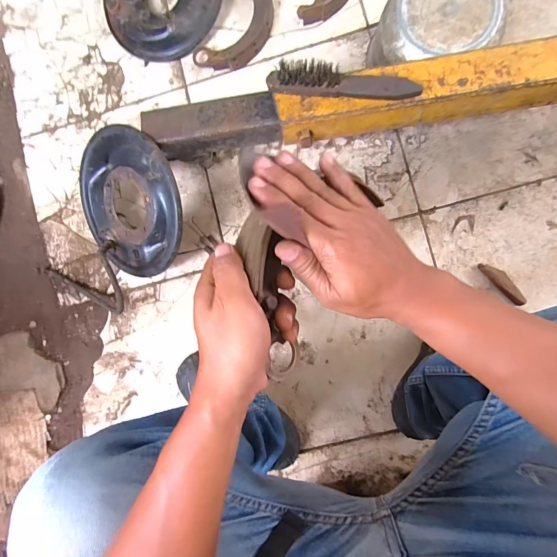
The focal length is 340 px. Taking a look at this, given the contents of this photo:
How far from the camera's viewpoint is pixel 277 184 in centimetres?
26.6

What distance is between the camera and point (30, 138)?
0.793m

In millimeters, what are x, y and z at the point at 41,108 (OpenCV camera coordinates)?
(-537, -383, 796)

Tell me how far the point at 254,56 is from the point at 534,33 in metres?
0.549

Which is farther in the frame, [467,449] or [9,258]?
[9,258]

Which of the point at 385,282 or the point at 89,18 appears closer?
the point at 385,282

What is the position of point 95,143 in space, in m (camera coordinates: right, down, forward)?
(-0.334, -0.245, 0.638)

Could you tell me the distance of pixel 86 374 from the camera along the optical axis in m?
0.736

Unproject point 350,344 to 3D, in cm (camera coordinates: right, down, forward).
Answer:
(14.5, 13.4, 67.5)

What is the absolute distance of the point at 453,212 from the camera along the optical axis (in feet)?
2.226

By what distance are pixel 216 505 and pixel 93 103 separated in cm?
86.1

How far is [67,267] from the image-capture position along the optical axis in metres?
0.761

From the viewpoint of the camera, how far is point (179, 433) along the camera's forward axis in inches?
9.31

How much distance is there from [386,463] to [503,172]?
0.609 m

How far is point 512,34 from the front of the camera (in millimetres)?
691

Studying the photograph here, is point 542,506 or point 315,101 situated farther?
point 315,101

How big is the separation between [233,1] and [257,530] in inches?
36.50

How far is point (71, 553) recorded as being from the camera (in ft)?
0.809

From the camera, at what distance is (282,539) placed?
29.7 cm

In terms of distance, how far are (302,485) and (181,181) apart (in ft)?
2.031

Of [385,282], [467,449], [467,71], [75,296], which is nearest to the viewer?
[385,282]

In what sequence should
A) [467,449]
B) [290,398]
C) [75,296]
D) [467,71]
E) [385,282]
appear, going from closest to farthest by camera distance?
[385,282] < [467,449] < [467,71] < [290,398] < [75,296]

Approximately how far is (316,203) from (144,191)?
1.497ft
